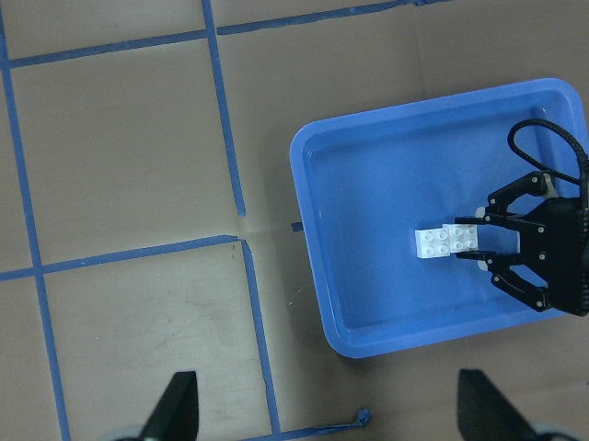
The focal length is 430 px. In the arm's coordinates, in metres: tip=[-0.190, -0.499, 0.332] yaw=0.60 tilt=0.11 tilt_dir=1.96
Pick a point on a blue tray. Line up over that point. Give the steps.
Blue tray: at (385, 174)
Going straight down, the gripper lands at: (301, 271)
Offset right in the picture ~ 0.099 m
Offset up in the picture ~ 0.115 m
Picture right, in the arm's axes = (cos(yaw), sin(yaw)) = (cos(0.60), sin(0.60)) = (0.825, 0.565)
Picture up, in the arm's axes = (-sin(yaw), cos(yaw)) = (-0.565, 0.825)
Move = offset right * picture right + offset up * picture up = 0.099 * (0.825, 0.565) + 0.115 * (-0.565, 0.825) = (0.017, 0.151) m
Goal = tip + move = (-0.190, -0.499) + (0.017, 0.151) = (-0.173, -0.348) m
Length of the move = sqrt(0.017**2 + 0.151**2) = 0.152 m
Lined up already (within 0.02 m)? 0.152 >= 0.02, so no
